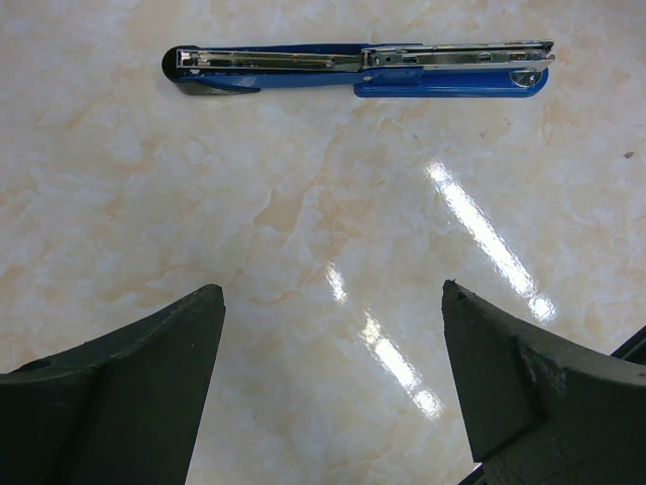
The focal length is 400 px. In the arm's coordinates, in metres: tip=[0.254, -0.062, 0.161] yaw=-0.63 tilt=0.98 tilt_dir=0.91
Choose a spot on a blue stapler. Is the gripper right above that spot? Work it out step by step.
Blue stapler: pixel (506, 70)
Going straight down, the gripper lands at: (326, 289)
Offset right in the image ≈ 0.135 m
Offset up in the image ≈ 0.163 m
Image right, in the arm's axes = (cos(yaw), sin(yaw)) = (cos(-0.63), sin(-0.63)) = (0.808, -0.589)
Image up, in the arm's axes = (-sin(yaw), cos(yaw)) = (0.589, 0.808)
Move = offset right · image right + offset up · image up = 0.135 · (0.808, -0.589) + 0.163 · (0.589, 0.808) = (0.205, 0.052) m
New position = tip + move = (0.254, -0.062) + (0.205, 0.052) = (0.459, -0.010) m
Length of the move = √(0.205² + 0.052²) = 0.211 m
Lined up (within 0.02 m)? 0.211 ≥ 0.02, so no
